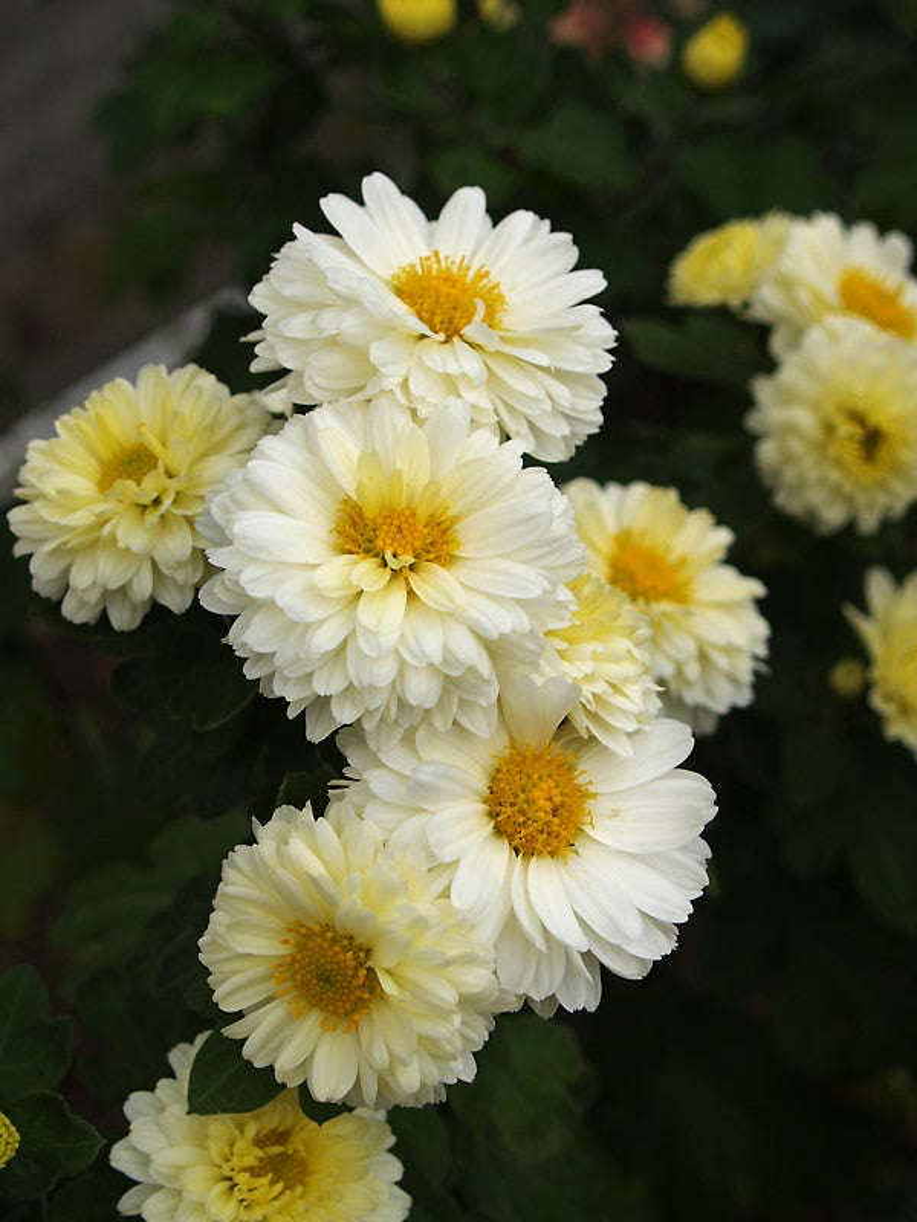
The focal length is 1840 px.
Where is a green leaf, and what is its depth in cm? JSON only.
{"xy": [696, 347], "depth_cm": 32.9}
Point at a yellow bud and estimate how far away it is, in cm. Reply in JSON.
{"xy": [716, 52], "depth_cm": 35.6}
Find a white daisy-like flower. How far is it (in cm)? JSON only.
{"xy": [387, 564], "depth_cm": 21.9}
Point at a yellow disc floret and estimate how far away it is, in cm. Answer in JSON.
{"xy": [395, 535], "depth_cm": 22.1}
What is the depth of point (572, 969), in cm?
22.0
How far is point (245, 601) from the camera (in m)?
0.216
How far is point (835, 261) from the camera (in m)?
0.315
